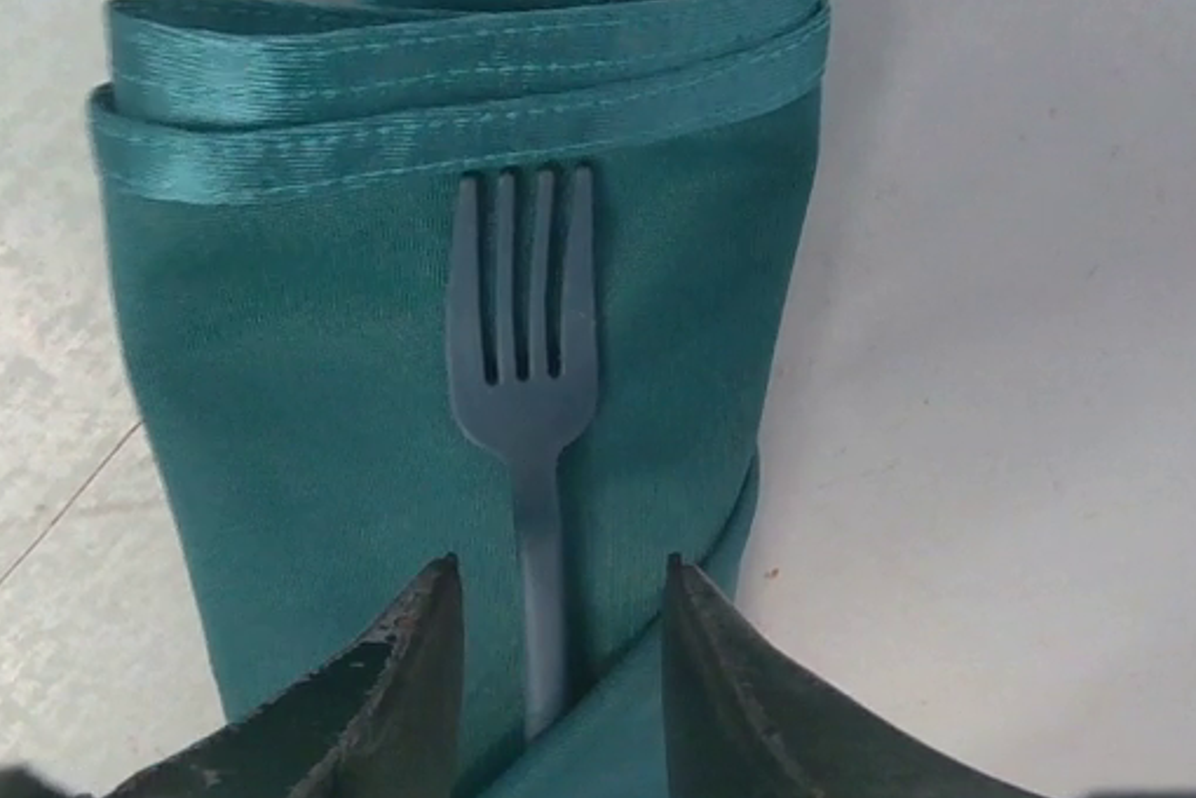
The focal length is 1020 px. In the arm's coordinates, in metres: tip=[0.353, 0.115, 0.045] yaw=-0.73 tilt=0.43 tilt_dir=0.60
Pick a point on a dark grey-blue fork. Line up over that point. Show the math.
Dark grey-blue fork: pixel (517, 287)
Where the gripper would land: (551, 526)
Offset right in the picture ≈ -0.005 m
Offset up in the picture ≈ 0.041 m
Picture right, in the arm's axes = (cos(yaw), sin(yaw)) = (cos(-0.73), sin(-0.73)) = (0.745, -0.667)
Picture up, in the arm's axes = (-sin(yaw), cos(yaw)) = (0.667, 0.745)
Move = offset right · picture right + offset up · picture up = -0.005 · (0.745, -0.667) + 0.041 · (0.667, 0.745) = (0.024, 0.034) m
Target = tip + move = (0.353, 0.115) + (0.024, 0.034) = (0.377, 0.149) m
Length of the move = √(0.024² + 0.034²) = 0.042 m
Lined up to begin with (within 0.02 m)? 0.042 ≥ 0.02, so no
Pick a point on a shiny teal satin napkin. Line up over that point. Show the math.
Shiny teal satin napkin: pixel (594, 34)
Where the gripper would land: (551, 526)
Offset right in the picture ≈ 0.004 m
Offset up in the picture ≈ 0.075 m
Picture right, in the arm's axes = (cos(yaw), sin(yaw)) = (cos(-0.73), sin(-0.73)) = (0.745, -0.667)
Picture up, in the arm's axes = (-sin(yaw), cos(yaw)) = (0.667, 0.745)
Move = offset right · picture right + offset up · picture up = 0.004 · (0.745, -0.667) + 0.075 · (0.667, 0.745) = (0.053, 0.053) m
Target = tip + move = (0.353, 0.115) + (0.053, 0.053) = (0.406, 0.168) m
Length of the move = √(0.053² + 0.053²) = 0.075 m
Lined up to begin with (within 0.02 m)? 0.075 ≥ 0.02, so no
